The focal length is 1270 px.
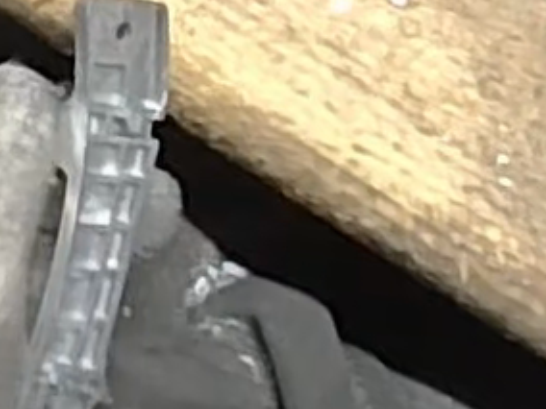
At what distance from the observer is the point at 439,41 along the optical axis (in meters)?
0.365

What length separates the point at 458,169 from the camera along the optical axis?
0.367 meters

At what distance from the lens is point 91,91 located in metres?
0.333

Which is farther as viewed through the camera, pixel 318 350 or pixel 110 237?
pixel 318 350

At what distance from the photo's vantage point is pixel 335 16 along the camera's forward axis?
1.171 ft

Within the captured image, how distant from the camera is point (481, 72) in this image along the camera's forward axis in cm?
36.8

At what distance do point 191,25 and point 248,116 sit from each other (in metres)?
0.030

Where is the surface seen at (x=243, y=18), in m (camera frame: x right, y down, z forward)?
(-0.008, -0.052, 0.353)

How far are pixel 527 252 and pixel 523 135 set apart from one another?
34 mm

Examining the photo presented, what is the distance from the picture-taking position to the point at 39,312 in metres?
0.350

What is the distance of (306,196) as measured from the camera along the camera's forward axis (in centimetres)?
36.9

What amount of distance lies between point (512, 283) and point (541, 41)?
0.232 feet

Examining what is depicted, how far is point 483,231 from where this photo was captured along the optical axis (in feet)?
1.218

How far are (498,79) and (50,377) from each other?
0.501 feet

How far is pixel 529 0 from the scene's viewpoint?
14.57 inches

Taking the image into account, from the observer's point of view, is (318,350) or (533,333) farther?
(318,350)

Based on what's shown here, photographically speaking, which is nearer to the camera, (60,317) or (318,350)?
(60,317)

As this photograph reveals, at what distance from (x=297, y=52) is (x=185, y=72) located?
3.2 cm

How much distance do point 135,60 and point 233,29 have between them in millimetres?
31

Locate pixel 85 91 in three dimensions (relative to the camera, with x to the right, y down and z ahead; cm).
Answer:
(-4.9, -3.0, 33.2)

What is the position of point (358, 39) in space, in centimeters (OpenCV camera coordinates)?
(2.4, -4.7, 35.9)
